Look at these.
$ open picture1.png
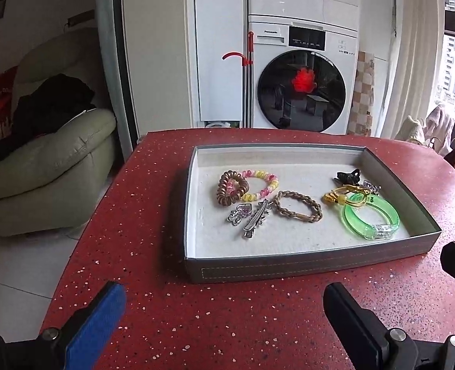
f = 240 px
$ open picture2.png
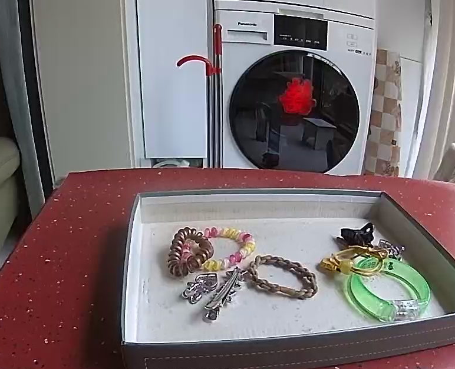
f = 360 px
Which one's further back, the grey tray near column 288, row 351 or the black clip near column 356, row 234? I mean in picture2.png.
The farther one is the black clip.

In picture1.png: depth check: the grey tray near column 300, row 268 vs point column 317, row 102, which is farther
Point column 317, row 102, it's more distant.

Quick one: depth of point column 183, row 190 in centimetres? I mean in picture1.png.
Point column 183, row 190 sits about 32.4 cm away.

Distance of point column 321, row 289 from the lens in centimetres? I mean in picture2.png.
I'd estimate 28.8 cm.

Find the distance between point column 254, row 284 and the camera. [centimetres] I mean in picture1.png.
Point column 254, row 284 sits about 19.6 cm away.

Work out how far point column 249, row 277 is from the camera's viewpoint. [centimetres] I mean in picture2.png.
It's roughly 29.6 cm from the lens.

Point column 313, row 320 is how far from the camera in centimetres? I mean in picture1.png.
Roughly 16.3 cm.

